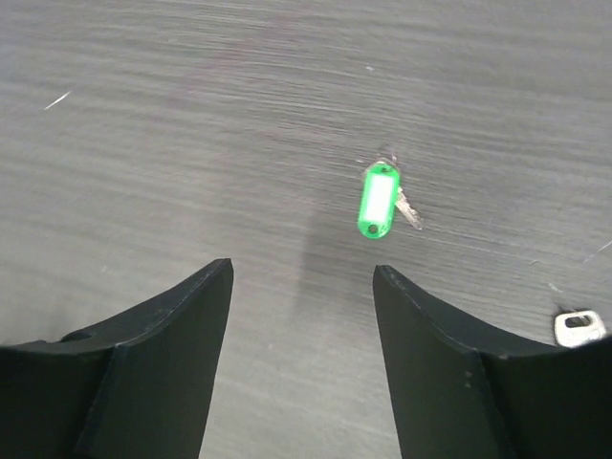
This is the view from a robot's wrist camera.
Query: What distance is point (x=176, y=217) from the camera at?
A) 618 mm
B) 414 mm
C) 278 mm
D) 186 mm
Result: C)
Query: Work out how far the green-tagged key at (x=379, y=201) is from the camera's viewpoint.
A) 64 mm
B) 125 mm
C) 478 mm
D) 244 mm
Result: D)
Query: I want to know how far point (x=176, y=217) is from the green-tagged key at (x=379, y=201).
A) 148 mm
B) 89 mm
C) 246 mm
D) 408 mm
Result: A)
